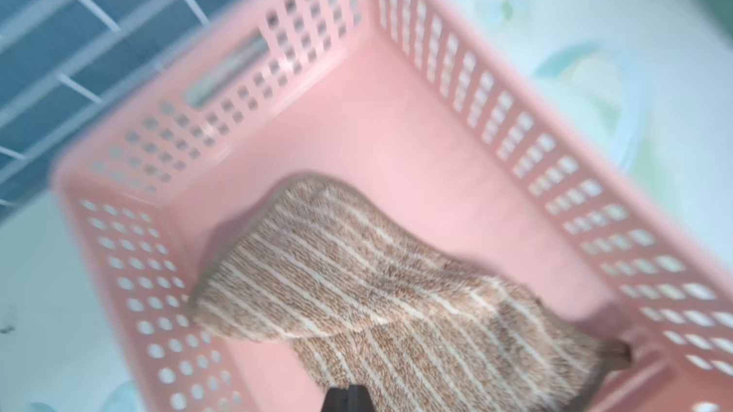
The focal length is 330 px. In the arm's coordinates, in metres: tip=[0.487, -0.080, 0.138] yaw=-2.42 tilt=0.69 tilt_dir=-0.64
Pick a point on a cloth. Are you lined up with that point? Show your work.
Cloth: at (482, 376)
Spot straight below the gripper: (382, 319)
Offset right in the image ~ 0.059 m
Offset up in the image ~ -0.028 m
Image right, in the arm's axes = (cos(yaw), sin(yaw)) = (cos(-2.42), sin(-2.42)) = (-0.751, -0.661)
Image up, in the arm's axes = (-sin(yaw), cos(yaw)) = (0.661, -0.751)
Move = offset right * image right + offset up * image up = 0.059 * (-0.751, -0.661) + (-0.028) * (0.661, -0.751) = (-0.063, -0.018) m
New position = tip + move = (0.487, -0.080) + (-0.063, -0.018) = (0.424, -0.098) m
Length of the move = sqrt((-0.063)**2 + (-0.018)**2) = 0.066 m
Lined up (within 0.02 m)? 0.066 >= 0.02, so no
